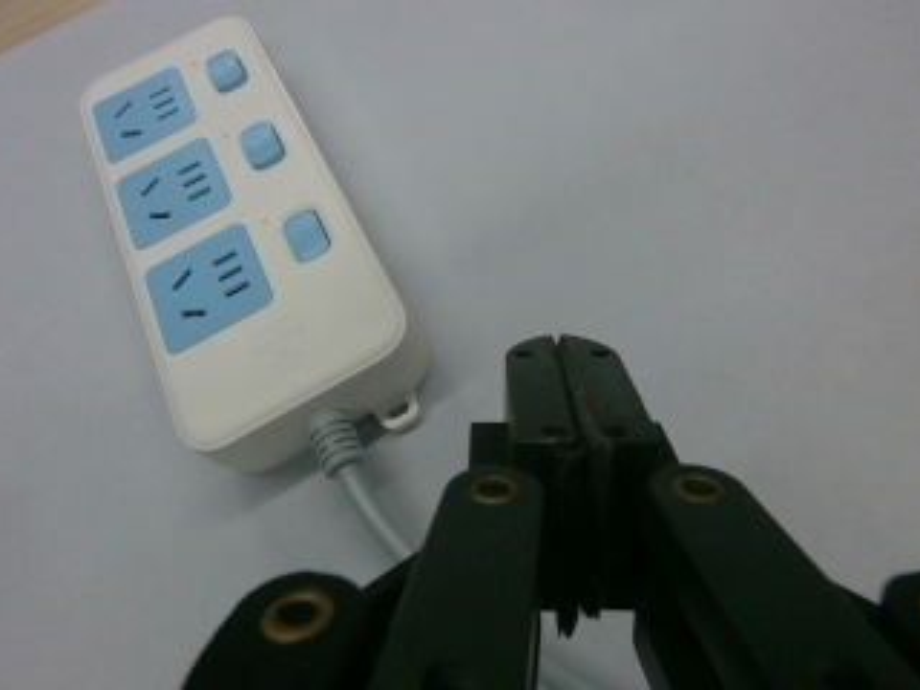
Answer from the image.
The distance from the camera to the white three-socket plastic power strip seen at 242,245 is 19.1 centimetres.
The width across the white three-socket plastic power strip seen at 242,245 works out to 7.1 centimetres.
